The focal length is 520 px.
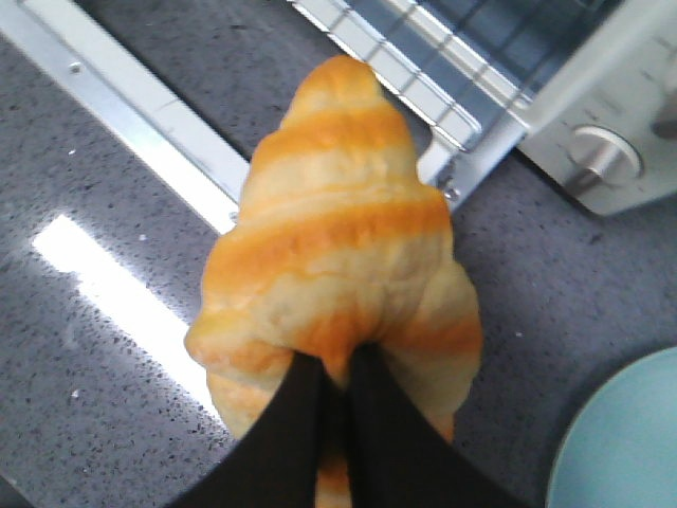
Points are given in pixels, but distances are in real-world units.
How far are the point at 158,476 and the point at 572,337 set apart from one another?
0.841ft

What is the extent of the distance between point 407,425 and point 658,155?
0.685 feet

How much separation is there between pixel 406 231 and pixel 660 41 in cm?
14.2

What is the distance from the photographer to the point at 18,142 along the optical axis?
31.7 cm

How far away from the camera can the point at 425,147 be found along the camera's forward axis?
322 millimetres

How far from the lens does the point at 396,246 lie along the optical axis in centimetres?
11.6

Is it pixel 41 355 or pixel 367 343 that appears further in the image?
pixel 41 355

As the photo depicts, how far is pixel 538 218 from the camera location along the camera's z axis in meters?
0.332

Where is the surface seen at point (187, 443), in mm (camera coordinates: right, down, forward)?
(-88, 114, 296)

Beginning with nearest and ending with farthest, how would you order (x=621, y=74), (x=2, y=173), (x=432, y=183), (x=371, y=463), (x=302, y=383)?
(x=371, y=463), (x=302, y=383), (x=621, y=74), (x=432, y=183), (x=2, y=173)

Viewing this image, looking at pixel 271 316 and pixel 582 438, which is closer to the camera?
pixel 271 316

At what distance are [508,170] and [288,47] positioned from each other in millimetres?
163

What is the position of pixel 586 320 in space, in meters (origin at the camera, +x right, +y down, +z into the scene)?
(0.150, 0.048, 0.322)

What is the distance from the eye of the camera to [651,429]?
309 mm

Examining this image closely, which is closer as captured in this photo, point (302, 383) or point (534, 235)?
point (302, 383)

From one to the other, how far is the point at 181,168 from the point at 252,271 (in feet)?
0.623

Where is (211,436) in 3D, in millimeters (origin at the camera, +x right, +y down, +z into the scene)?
(-75, 110, 298)

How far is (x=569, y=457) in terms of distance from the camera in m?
0.303

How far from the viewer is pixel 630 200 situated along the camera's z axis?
0.267 metres

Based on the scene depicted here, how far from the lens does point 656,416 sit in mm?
310

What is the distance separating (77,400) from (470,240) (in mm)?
249

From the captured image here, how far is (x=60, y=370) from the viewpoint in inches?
11.68

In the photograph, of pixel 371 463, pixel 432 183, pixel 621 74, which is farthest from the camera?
pixel 432 183
